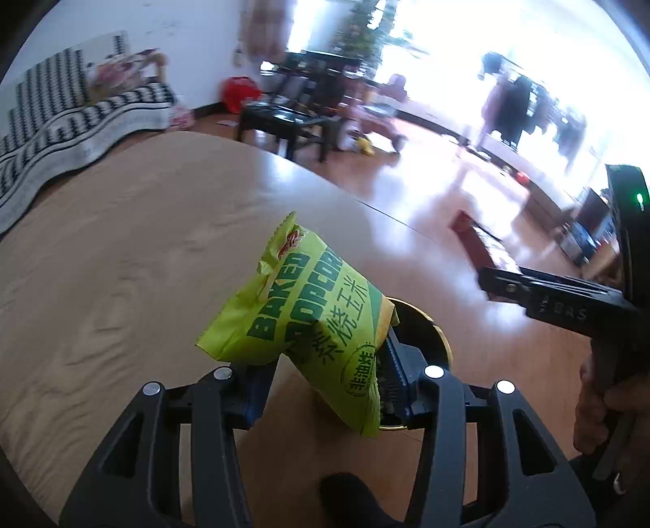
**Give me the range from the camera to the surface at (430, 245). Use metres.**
0.998 m.

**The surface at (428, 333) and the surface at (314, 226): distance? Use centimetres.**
31.2 cm.

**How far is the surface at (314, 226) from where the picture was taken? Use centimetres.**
26.4 cm.

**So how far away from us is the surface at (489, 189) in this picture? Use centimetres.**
169.6 cm.

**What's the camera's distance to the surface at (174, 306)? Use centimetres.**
17.4 cm.

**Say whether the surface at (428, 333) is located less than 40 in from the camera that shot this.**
Yes.

